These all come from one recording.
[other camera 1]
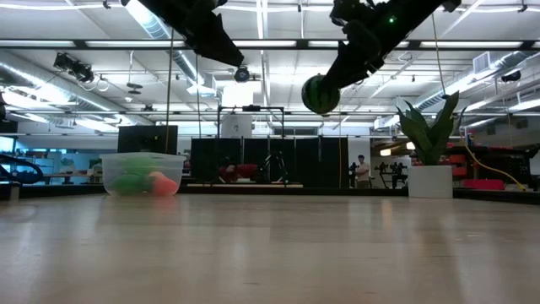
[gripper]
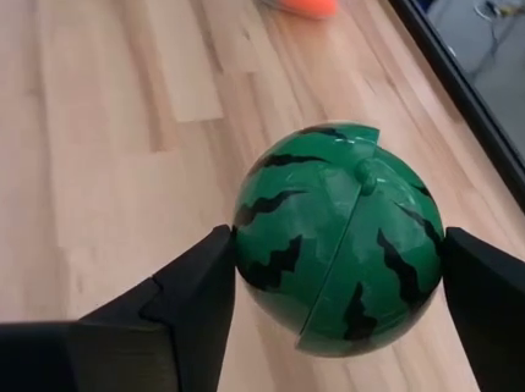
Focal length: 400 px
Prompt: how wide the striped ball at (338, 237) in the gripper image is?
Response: 5.1 cm

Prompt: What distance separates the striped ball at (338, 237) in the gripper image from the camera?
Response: 8.9 cm

